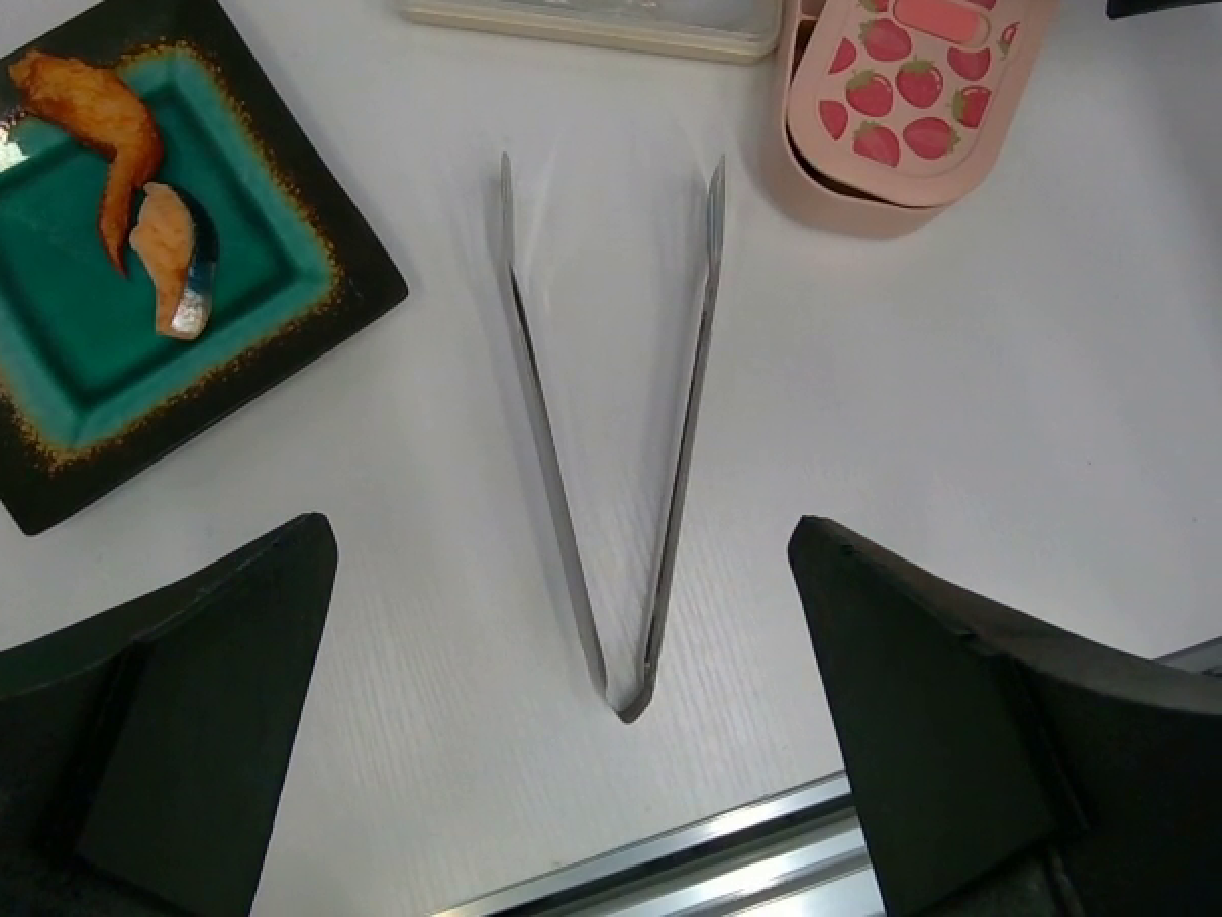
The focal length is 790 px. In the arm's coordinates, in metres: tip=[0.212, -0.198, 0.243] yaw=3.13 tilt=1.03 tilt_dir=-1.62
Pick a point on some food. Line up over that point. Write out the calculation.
Food: pixel (164, 239)
Going straight down, the gripper lands at: (539, 559)
Error right in the image ≈ -0.181 m
Error up in the image ≈ 0.148 m
Image right, in the arm's axes = (cos(yaw), sin(yaw)) = (cos(3.13), sin(3.13)) = (-1.000, 0.012)
Image up, in the arm's axes = (-sin(yaw), cos(yaw)) = (-0.012, -1.000)
Move = error right × image right + error up × image up = -0.181 × (-1.000, 0.012) + 0.148 × (-0.012, -1.000) = (0.179, -0.150) m
Goal = tip + move = (0.212, -0.198) + (0.179, -0.150) = (0.391, -0.348) m
Distance to move = √(0.179² + (-0.150)²) = 0.234 m
Lined up before the move (within 0.02 m)? 0.234 ≥ 0.02, so no
